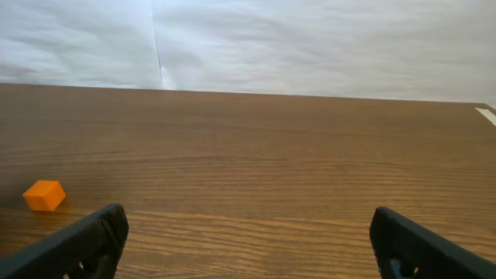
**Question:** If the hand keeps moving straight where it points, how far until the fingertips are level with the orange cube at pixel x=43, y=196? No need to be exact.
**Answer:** About 0.15 metres.

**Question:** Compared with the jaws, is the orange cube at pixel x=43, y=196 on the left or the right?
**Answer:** From what I can see, left.

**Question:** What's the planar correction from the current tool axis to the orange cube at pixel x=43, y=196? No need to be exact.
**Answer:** Move 0.24 metres left and 0.12 metres down.

